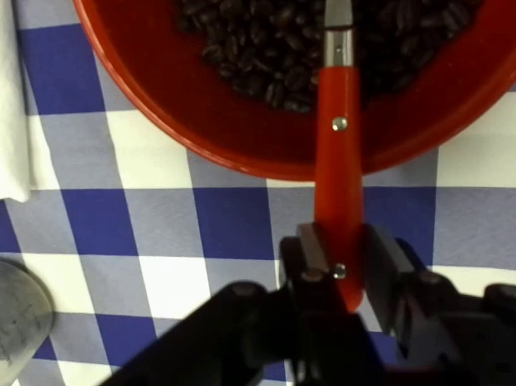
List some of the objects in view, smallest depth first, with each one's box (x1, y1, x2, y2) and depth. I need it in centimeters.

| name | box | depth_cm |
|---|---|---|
| dark coffee bean | [443, 0, 473, 33] | 17.0 |
| dark coffee bean | [420, 12, 444, 28] | 17.4 |
| dark coffee bean | [399, 34, 422, 57] | 17.8 |
| dark coffee bean | [273, 3, 297, 28] | 18.8 |
| dark coffee bean | [283, 33, 305, 52] | 19.0 |
| dark coffee bean | [285, 66, 309, 91] | 19.4 |
| dark coffee bean | [265, 81, 287, 109] | 19.9 |
| dark coffee bean | [201, 45, 225, 65] | 20.3 |

